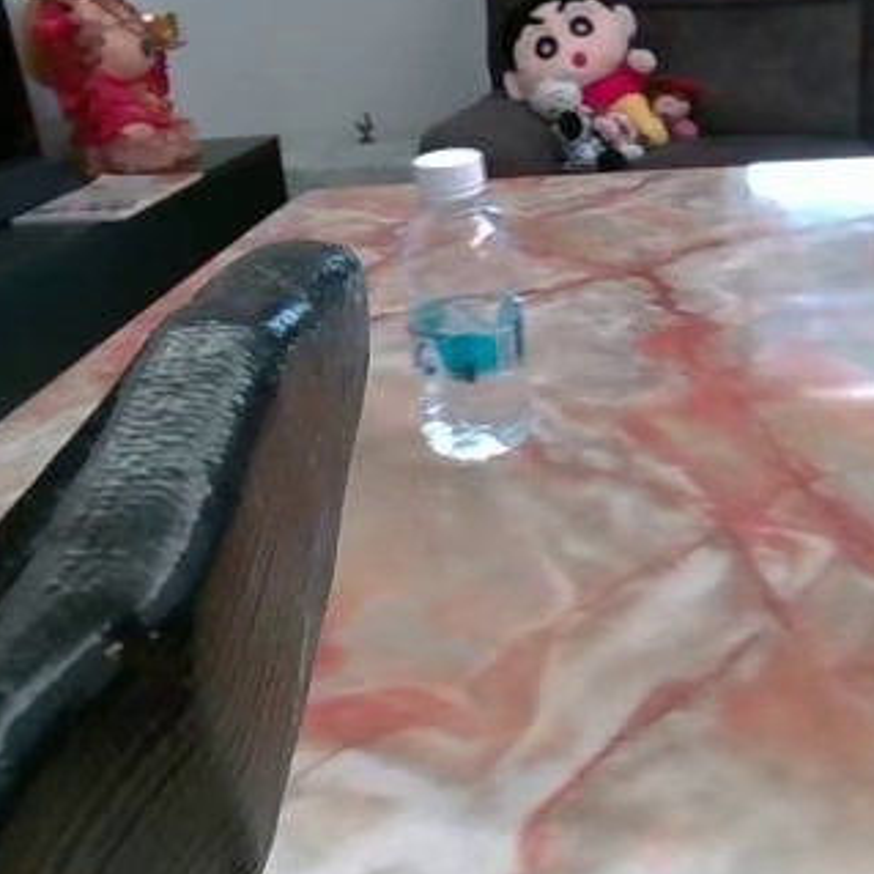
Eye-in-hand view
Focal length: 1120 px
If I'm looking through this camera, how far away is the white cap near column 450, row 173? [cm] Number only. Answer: 46.4
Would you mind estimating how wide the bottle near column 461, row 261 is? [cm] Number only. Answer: 4.9
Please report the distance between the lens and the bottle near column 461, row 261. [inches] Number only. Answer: 18.6
